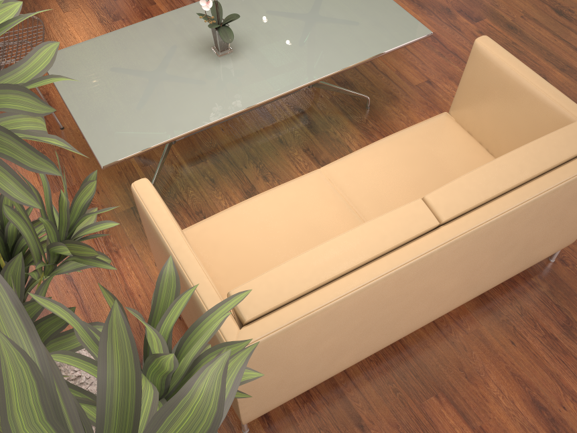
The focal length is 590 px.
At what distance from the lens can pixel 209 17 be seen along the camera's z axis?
122 inches

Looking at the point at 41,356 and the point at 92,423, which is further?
the point at 92,423

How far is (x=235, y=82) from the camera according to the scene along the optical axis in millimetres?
3038

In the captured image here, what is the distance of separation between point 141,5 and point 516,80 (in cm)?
290

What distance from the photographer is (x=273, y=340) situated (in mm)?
1897

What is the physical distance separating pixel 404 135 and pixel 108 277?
1639mm

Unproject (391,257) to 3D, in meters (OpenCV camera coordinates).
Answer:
(0.36, 0.14, 2.06)

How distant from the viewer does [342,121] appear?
368 centimetres

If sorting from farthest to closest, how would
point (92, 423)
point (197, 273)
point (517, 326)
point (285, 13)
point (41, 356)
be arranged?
point (285, 13) → point (517, 326) → point (197, 273) → point (92, 423) → point (41, 356)

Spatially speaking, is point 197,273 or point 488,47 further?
point 488,47

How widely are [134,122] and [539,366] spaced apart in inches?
86.1

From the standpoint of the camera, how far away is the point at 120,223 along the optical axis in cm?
319

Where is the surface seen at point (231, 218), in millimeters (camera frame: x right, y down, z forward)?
(-256, 8, 2662)

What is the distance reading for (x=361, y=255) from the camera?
2039mm

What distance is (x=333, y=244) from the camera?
205cm

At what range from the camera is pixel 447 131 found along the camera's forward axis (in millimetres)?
3012

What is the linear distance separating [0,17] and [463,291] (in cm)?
196

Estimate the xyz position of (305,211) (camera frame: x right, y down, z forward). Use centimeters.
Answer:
(7, -2, 268)

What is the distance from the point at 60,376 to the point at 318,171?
7.45 ft

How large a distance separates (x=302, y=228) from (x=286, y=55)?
103 centimetres

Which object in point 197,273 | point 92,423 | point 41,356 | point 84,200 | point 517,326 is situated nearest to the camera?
point 41,356

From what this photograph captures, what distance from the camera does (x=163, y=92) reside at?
3.00m

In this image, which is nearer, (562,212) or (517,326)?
(562,212)
